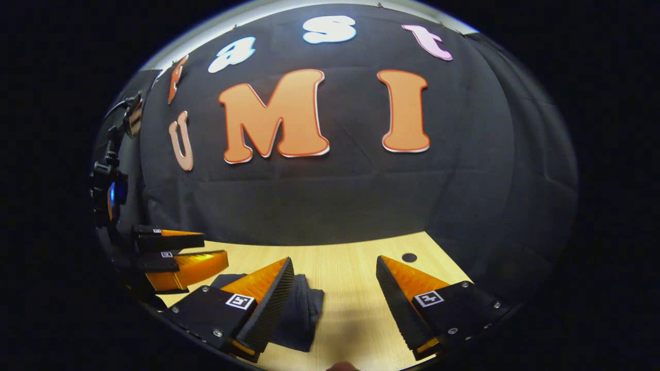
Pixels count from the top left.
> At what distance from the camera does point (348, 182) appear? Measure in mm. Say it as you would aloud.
five hundred twenty-two millimetres
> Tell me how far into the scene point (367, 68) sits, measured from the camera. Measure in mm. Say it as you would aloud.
three hundred fifty-seven millimetres
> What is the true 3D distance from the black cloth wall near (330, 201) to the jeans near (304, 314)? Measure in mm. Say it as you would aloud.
four hundred four millimetres
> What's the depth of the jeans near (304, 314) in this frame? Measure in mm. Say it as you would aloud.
two hundred eighty-five millimetres
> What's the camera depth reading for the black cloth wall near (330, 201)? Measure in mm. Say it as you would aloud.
five hundred fifty-four millimetres
